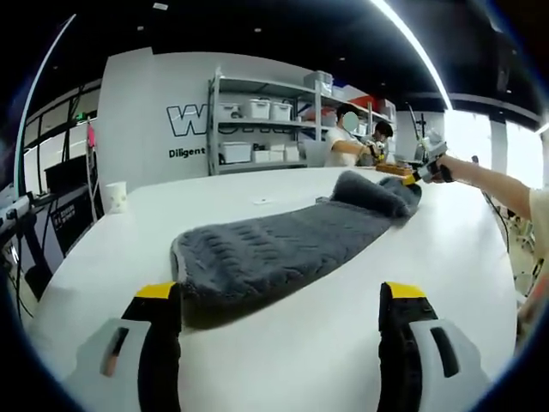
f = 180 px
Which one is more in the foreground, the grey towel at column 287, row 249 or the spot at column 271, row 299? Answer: the spot at column 271, row 299
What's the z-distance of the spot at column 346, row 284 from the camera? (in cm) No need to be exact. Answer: roughly 18 cm
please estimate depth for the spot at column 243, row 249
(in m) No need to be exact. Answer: roughly 0.22 m
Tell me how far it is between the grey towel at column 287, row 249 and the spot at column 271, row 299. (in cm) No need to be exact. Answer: roughly 7 cm
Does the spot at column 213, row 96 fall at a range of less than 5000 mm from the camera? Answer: yep
